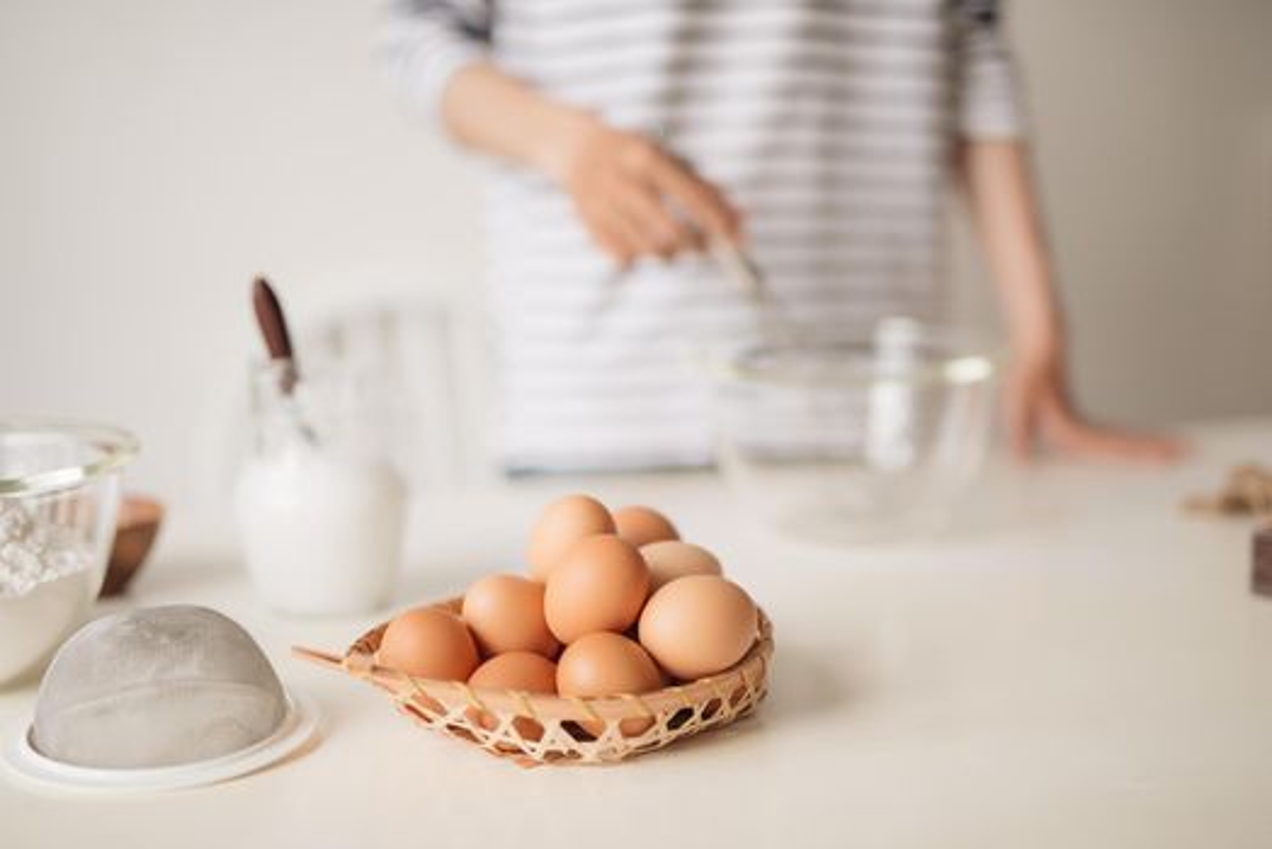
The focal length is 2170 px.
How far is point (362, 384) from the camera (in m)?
1.257
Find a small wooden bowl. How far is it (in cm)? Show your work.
Position in the image: (132, 542)
Endpoints: (112, 595), (146, 498)
Apparent size = √((146 - 112)² + (595 - 498)²) = 103 px
Real size ≈ 6.1 cm
Distance from the camera = focal length × real size / apparent size = 2170 × 6.1 / 103 = 128.5 cm
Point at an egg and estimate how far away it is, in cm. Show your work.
Position in the image: (697, 627)
Endpoints: (642, 639), (756, 612)
Apparent size = √((756 - 642)² + (639 - 612)²) = 117 px
Real size ≈ 5.6 cm
Distance from the camera = focal length × real size / apparent size = 2170 × 5.6 / 117 = 103.9 cm
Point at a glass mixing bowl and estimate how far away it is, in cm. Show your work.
Position in the image: (855, 432)
Endpoints: (722, 449), (991, 413)
Apparent size = √((991 - 722)² + (449 - 413)²) = 271 px
Real size ≈ 18.3 cm
Distance from the camera = focal length × real size / apparent size = 2170 × 18.3 / 271 = 146.5 cm
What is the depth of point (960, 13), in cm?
183.1
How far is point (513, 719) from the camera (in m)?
1.006
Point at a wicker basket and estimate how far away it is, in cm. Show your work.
Position in the image: (561, 716)
Endpoints: (294, 648), (746, 711)
Apparent size = √((746 - 294)² + (711 - 648)²) = 456 px
Real size ≈ 21.4 cm
Distance from the camera = focal length × real size / apparent size = 2170 × 21.4 / 456 = 101.8 cm
